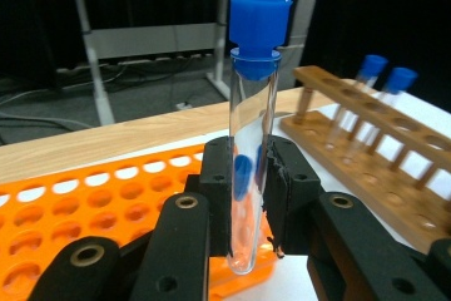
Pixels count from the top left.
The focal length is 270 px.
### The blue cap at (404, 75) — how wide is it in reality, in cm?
About 1.9 centimeters across.

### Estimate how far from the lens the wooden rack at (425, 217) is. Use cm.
The depth is 25.0 centimeters.

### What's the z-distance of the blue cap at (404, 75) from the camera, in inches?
I'd estimate 8.9 inches.

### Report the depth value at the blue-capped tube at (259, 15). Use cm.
The blue-capped tube at (259, 15) sits about 5.8 centimeters away.

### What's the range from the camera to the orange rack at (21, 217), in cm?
About 18.2 centimeters.

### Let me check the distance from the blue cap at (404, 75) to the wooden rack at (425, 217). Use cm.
Straight line: 13.2 centimeters.

